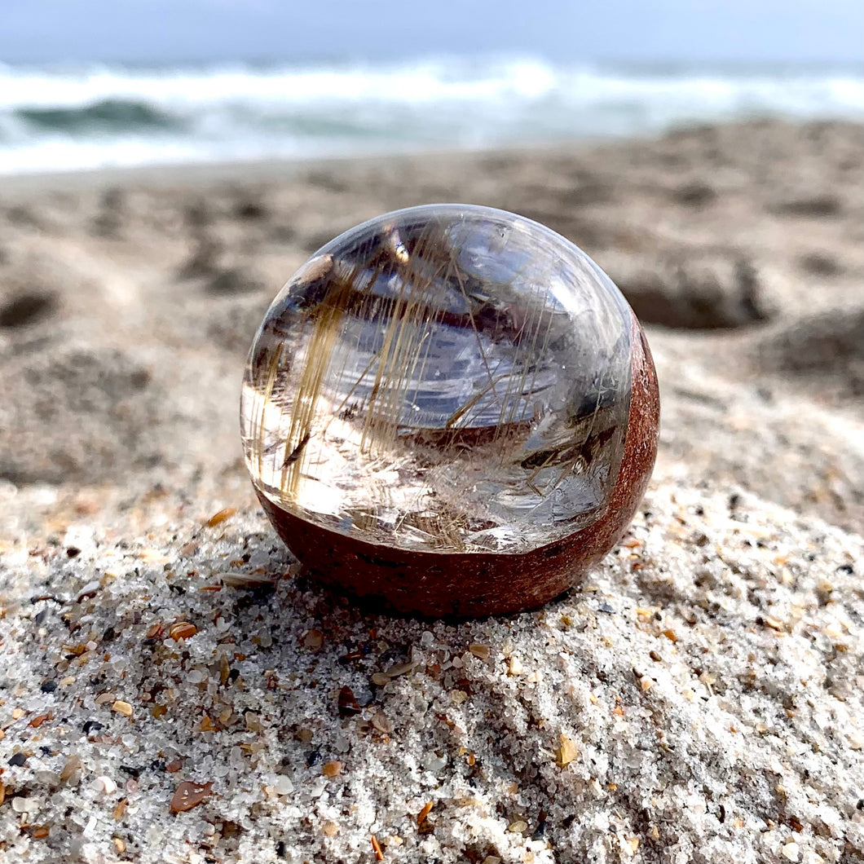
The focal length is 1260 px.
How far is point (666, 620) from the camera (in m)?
0.11
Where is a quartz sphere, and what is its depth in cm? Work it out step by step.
Location: (451, 412)
Endpoints: (247, 377), (655, 447)
Apparent size = √((655 - 247)² + (447 - 377)²) = 414 px
Actual size ≈ 3.2 cm
Distance = focal length · actual size / apparent size = 1260 · 3.2 / 414 = 9.7 cm
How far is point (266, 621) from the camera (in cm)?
11.0
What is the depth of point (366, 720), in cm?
10.2
